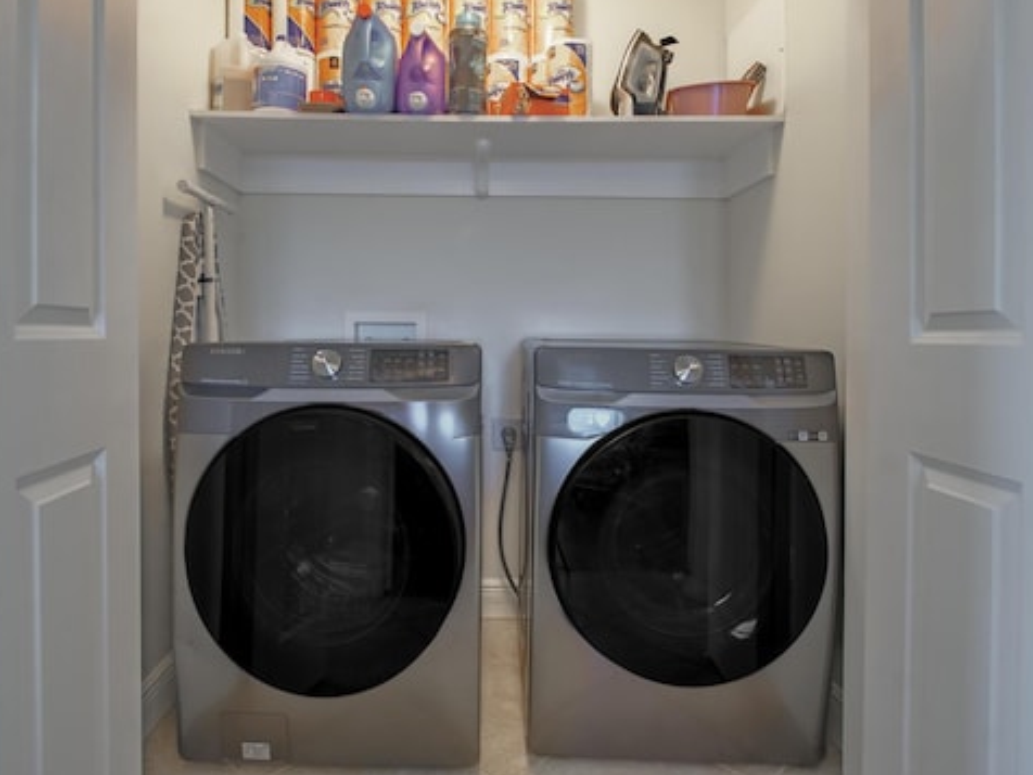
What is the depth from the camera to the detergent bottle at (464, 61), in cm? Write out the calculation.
Edge pixels: (467, 8), (466, 114)
Physical size parallel to the image plane ≈ 28.2 cm
Size in the image = sqrt((467 - 466)^2 + (114 - 8)^2) = 106 px
Focal length ≈ 600 px
Depth = focal length * physical size / size in the image = 600 * 28.2 / 106 = 159.6 cm
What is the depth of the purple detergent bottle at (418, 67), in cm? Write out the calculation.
Edge pixels: (422, 30), (421, 115)
Physical size parallel to the image plane ≈ 22.8 cm
Size in the image = sqrt((422 - 421)^2 + (115 - 30)^2) = 85 px
Depth = focal length * physical size / size in the image = 600 * 22.8 / 85 = 160.9 cm
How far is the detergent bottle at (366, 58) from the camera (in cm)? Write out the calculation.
Edge pixels: (366, 4), (366, 114)
Physical size parallel to the image plane ≈ 29.0 cm
Size in the image = 114 - 4 = 110 px
Depth = focal length * physical size / size in the image = 600 * 29.0 / 110 = 158.2 cm
